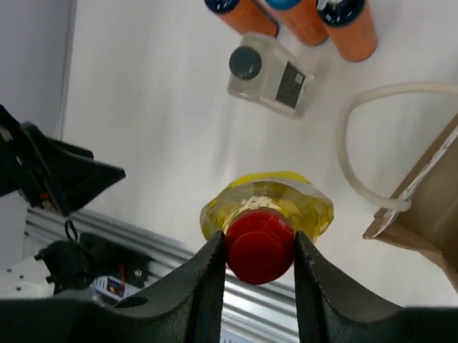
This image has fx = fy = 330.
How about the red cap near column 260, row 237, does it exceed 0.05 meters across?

No.

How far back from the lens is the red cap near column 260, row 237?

Approximately 12.4 centimeters.

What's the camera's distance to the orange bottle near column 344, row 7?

Approximately 35.0 centimeters.

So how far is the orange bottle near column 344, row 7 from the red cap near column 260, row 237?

Approximately 32.3 centimeters.

